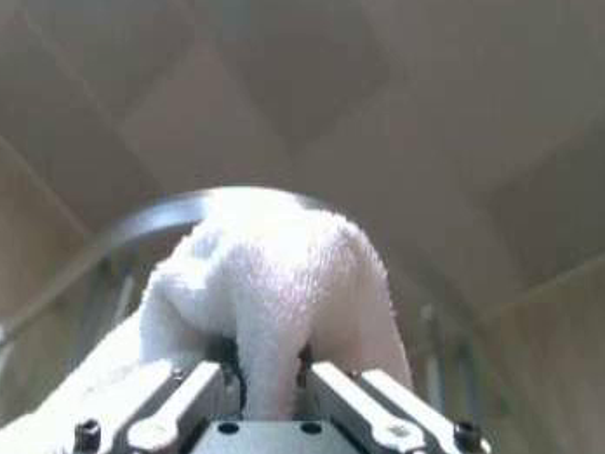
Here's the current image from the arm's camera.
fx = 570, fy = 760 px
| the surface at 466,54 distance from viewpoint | 1.1 m. |
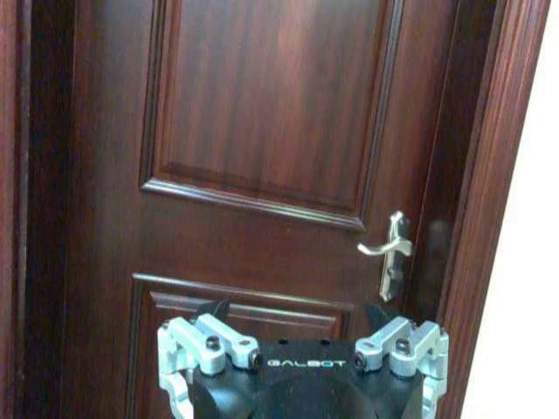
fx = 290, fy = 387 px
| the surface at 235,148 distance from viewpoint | 0.5 m. |
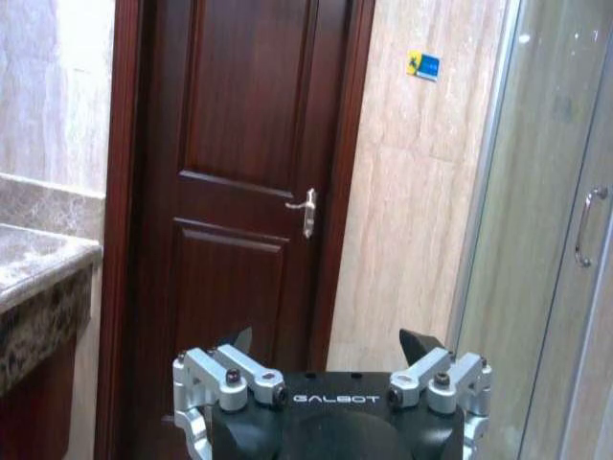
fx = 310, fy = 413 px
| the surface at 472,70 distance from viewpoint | 1.1 m. |
